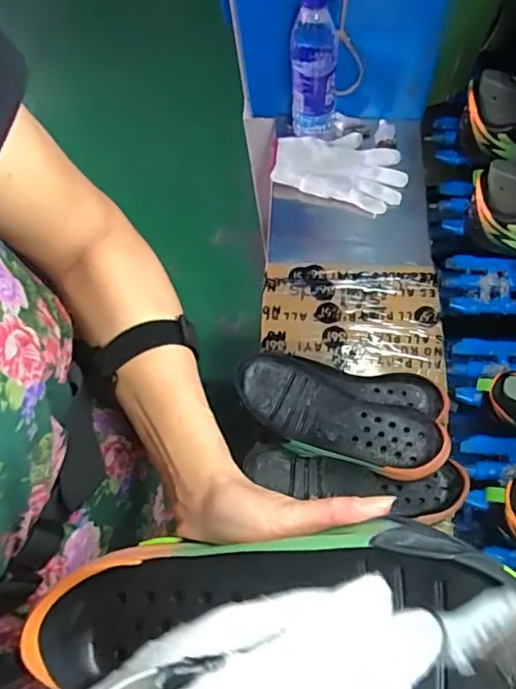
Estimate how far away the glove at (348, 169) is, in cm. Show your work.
Opposite edges: (276, 147), (405, 188)
Actual size ≈ 20.4 cm
Size in the image = √((405 − 276)² + (188 − 147)²) = 135 px
Focal length ≈ 540 px
Depth = focal length × actual size / size in the image = 540 × 20.4 / 135 = 81.6 cm
